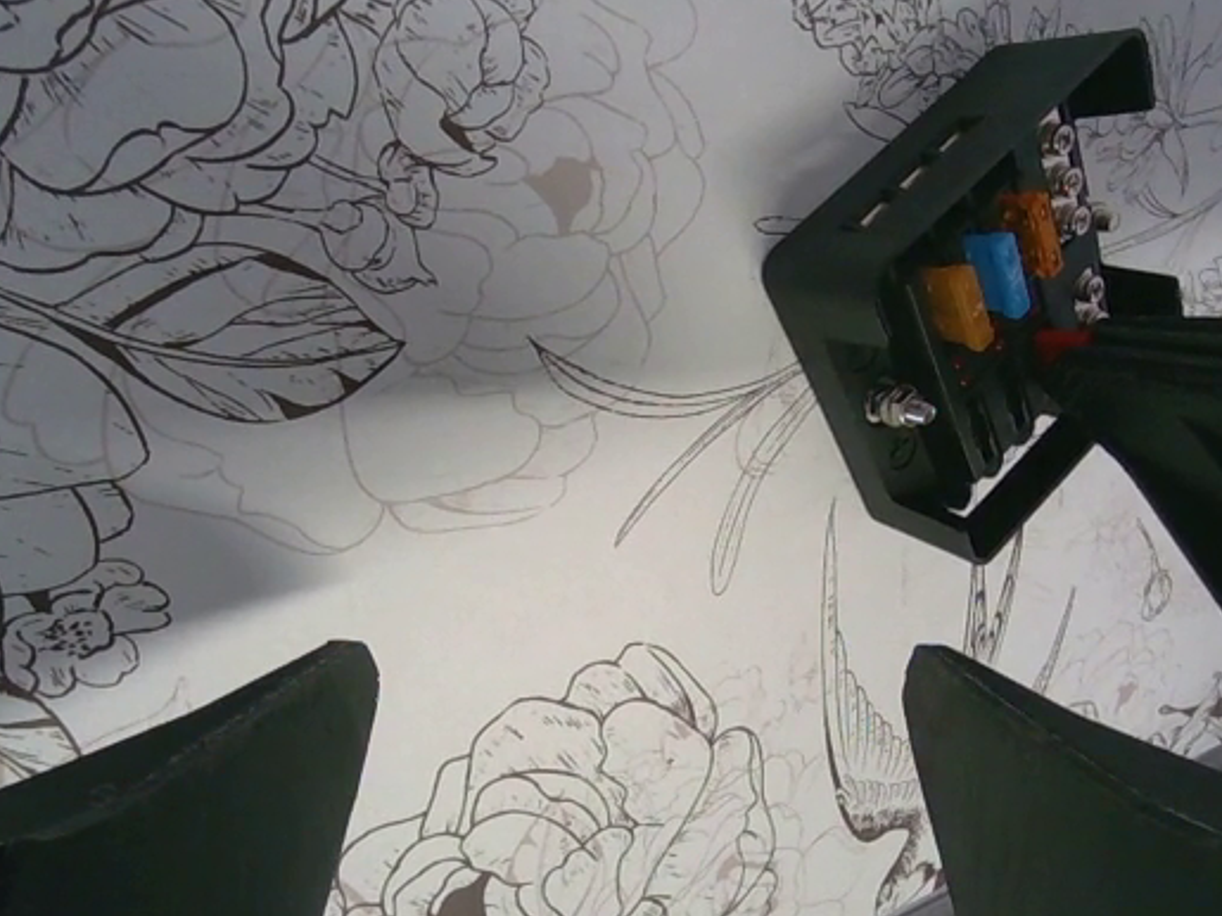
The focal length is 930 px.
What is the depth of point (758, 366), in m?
0.205
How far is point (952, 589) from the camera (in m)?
0.274
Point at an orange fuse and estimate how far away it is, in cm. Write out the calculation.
Pixel: (1026, 212)
Opposite edges: (1021, 192), (1042, 275)
Span in pixels = sqrt((1042 - 1021)^2 + (275 - 192)^2) = 86 px
Actual span: about 1.8 cm
Depth = focal length * actual span / span in pixels = 930 * 1.8 / 86 = 19.5 cm
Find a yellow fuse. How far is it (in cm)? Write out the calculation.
Pixel: (957, 302)
Opposite edges: (948, 266), (968, 346)
Span in pixels = sqrt((968 - 948)^2 + (346 - 266)^2) = 82 px
Actual span: about 1.7 cm
Depth = focal length * actual span / span in pixels = 930 * 1.7 / 82 = 19.3 cm
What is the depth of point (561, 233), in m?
0.169
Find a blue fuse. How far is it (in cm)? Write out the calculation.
Pixel: (993, 255)
Opposite edges: (988, 233), (1007, 316)
Span in pixels = sqrt((1007 - 988)^2 + (316 - 233)^2) = 85 px
Actual span: about 1.8 cm
Depth = focal length * actual span / span in pixels = 930 * 1.8 / 85 = 19.7 cm
